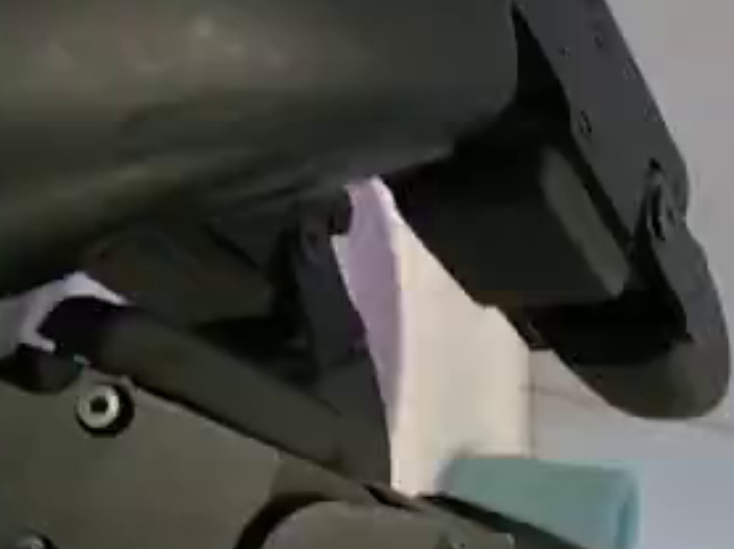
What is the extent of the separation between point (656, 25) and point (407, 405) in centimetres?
23.5

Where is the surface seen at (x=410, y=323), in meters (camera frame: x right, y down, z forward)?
(0.021, 0.023, 0.491)

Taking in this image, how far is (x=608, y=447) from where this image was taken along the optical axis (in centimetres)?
65.3

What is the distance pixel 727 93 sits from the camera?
0.528m

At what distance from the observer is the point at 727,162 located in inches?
21.30

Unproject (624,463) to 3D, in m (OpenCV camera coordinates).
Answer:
(0.165, 0.122, 0.650)

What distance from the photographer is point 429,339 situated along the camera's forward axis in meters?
0.515

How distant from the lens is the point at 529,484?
1.736 feet

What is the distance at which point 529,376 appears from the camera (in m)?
0.668

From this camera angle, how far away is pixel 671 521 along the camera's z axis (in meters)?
0.644

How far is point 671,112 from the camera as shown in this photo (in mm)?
547

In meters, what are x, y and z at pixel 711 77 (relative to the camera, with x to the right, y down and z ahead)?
(0.178, -0.103, 0.530)

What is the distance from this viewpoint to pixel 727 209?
0.551 m
